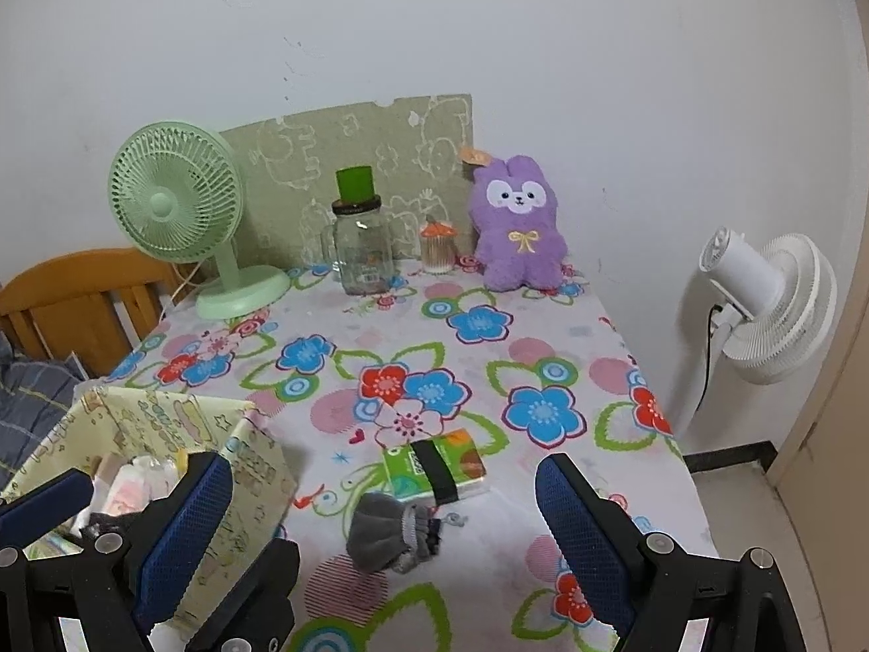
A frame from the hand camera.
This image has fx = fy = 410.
Q: Suppose the image is a map with north at the bottom. Is the gray sock at (393, 531) north of the jar?
A: Yes.
Q: Suppose the green tissue pack and the jar traded spots. Would the green tissue pack then be nearer the camera than the jar?
A: No.
Q: With y pointing up, when moving the mouse from the gray sock at (393, 531) to the jar, is the vertical offset negative or positive?
A: Positive.
Q: If a crop mistakenly cut the part of the yellow fabric bin at (246, 480) out of the photo, which half was kept, right or left?
A: Right.
